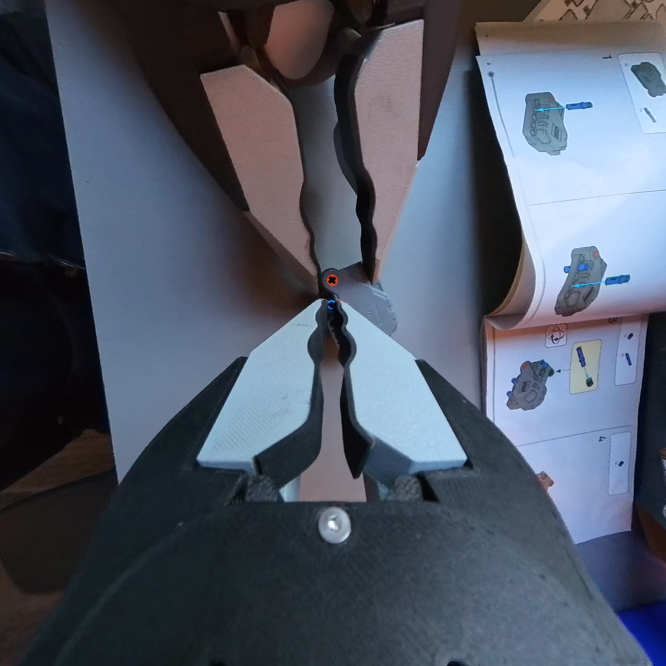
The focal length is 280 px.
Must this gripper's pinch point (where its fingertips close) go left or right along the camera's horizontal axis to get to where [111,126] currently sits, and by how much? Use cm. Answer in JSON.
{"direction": "left", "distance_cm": 12.1}

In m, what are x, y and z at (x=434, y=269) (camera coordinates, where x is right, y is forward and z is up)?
(0.068, 0.185, 0.042)

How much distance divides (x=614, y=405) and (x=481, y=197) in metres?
0.190

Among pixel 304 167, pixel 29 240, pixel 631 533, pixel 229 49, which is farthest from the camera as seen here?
pixel 631 533

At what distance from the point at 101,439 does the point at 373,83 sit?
116.9cm

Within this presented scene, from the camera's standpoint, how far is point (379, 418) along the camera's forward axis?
0.075 m

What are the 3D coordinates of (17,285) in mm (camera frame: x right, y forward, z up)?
(-203, 180, 30)

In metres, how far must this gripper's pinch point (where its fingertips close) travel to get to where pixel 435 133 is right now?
0.128

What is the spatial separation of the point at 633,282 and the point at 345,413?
192mm

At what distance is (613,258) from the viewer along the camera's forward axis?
15.4 centimetres

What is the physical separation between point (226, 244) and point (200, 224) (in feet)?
0.059

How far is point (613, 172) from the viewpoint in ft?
0.519

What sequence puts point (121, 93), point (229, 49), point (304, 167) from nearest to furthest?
point (229, 49), point (304, 167), point (121, 93)

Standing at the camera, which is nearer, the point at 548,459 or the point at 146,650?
the point at 146,650

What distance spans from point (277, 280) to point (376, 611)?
0.159 metres

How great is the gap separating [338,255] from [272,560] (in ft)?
0.519

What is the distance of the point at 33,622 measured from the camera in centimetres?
97.1

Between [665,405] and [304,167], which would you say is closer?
[304,167]

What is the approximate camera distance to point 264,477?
0.207 ft

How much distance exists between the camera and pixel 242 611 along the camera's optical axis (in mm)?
40

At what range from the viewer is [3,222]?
0.544 feet

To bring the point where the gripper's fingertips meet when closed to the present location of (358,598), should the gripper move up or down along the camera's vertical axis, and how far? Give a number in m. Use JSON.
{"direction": "down", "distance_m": 0.054}

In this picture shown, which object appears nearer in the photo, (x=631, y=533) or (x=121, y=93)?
(x=121, y=93)

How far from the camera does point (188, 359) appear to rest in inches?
6.94

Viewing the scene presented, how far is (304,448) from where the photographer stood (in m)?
0.070

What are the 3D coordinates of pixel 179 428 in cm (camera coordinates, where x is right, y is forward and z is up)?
(-3.9, 7.1, -2.4)

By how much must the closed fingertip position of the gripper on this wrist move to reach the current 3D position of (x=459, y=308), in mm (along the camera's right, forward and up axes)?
(87, 39, 2)
